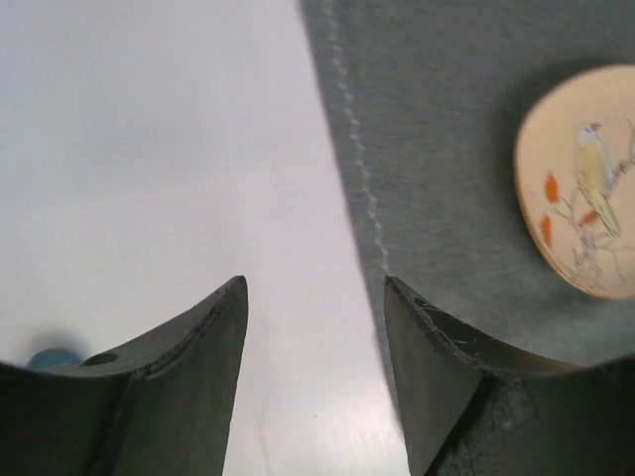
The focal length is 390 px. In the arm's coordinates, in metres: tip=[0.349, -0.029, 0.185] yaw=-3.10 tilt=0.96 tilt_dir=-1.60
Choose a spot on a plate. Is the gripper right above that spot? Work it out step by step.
Plate: pixel (585, 188)
Spot straight below the gripper: (298, 277)
Offset right in the picture ≈ 0.260 m
Offset up in the picture ≈ 0.075 m
Picture right, in the arm's axes = (cos(yaw), sin(yaw)) = (cos(-3.10), sin(-3.10)) = (-0.999, -0.042)
Picture up, in the arm's axes = (-sin(yaw), cos(yaw)) = (0.042, -0.999)
Move = offset right × picture right + offset up × picture up = 0.260 × (-0.999, -0.042) + 0.075 × (0.042, -0.999) = (-0.257, -0.086) m
Target = tip + move = (0.349, -0.029) + (-0.257, -0.086) = (0.092, -0.115) m
Length of the move = √((-0.257)² + (-0.086)²) = 0.271 m
Lined up (within 0.02 m)? 0.271 ≥ 0.02, so no
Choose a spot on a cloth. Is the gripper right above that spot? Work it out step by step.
Cloth: pixel (446, 129)
Spot straight below the gripper: (298, 277)
Offset right in the picture ≈ 0.134 m
Offset up in the picture ≈ 0.130 m
Picture right, in the arm's axes = (cos(yaw), sin(yaw)) = (cos(-3.10), sin(-3.10)) = (-0.999, -0.042)
Picture up, in the arm's axes = (-sin(yaw), cos(yaw)) = (0.042, -0.999)
Move = offset right × picture right + offset up × picture up = 0.134 × (-0.999, -0.042) + 0.130 × (0.042, -0.999) = (-0.128, -0.135) m
Target = tip + move = (0.349, -0.029) + (-0.128, -0.135) = (0.221, -0.164) m
Length of the move = √((-0.128)² + (-0.135)²) = 0.186 m
Lined up (within 0.02 m)? 0.186 ≥ 0.02, so no
